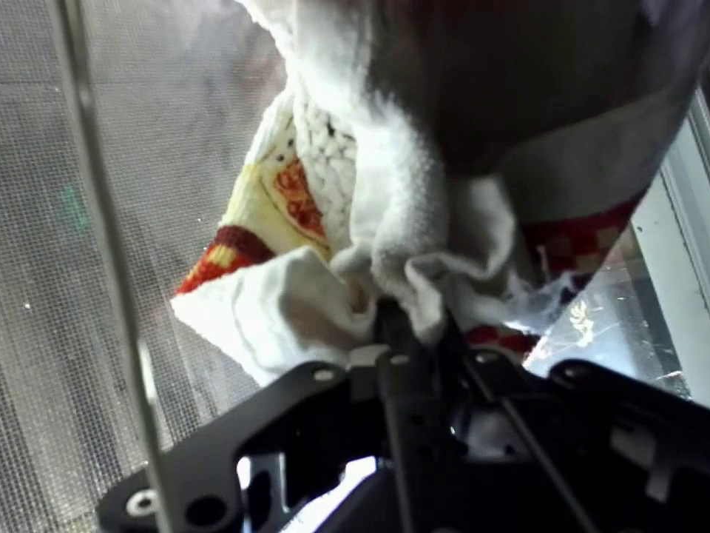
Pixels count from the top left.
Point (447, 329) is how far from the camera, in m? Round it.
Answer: That's 0.15 m.
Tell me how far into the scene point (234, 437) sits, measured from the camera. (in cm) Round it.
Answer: Around 10 cm.
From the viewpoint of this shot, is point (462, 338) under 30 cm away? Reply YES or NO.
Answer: YES
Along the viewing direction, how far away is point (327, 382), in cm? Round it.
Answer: The depth is 12 cm.
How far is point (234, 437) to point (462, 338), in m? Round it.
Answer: Approximately 0.07 m.
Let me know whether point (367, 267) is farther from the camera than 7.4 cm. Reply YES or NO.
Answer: YES
